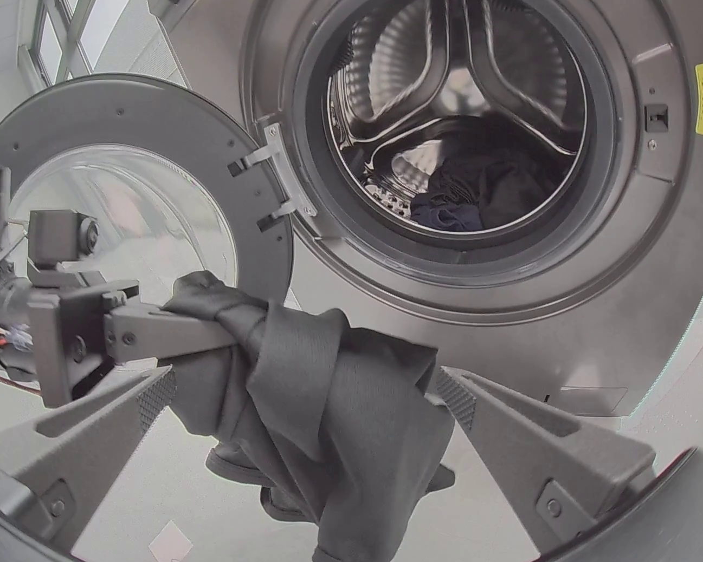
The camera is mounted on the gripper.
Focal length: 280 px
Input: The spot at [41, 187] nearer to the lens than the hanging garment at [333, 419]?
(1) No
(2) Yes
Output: 1
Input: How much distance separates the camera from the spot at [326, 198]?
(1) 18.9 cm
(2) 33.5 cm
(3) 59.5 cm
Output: 2
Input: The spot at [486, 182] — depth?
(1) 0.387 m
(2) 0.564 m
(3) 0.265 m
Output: 1
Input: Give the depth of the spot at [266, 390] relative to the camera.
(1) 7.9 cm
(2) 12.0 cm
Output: 2
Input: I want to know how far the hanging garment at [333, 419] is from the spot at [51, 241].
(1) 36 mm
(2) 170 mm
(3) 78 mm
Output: 2
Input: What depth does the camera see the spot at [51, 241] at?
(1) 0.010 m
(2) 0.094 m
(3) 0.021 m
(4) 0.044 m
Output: 2
